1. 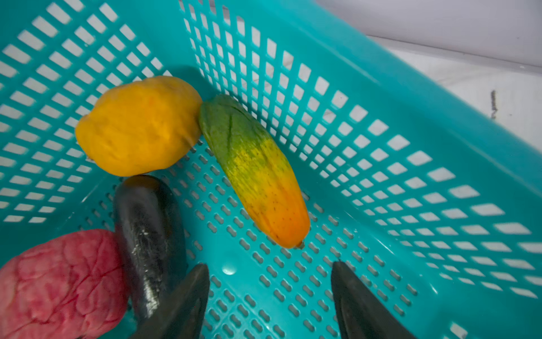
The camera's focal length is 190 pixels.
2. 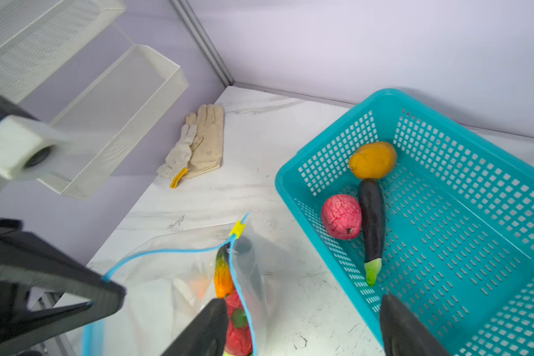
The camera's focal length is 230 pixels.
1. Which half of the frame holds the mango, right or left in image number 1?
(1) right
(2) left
(2) left
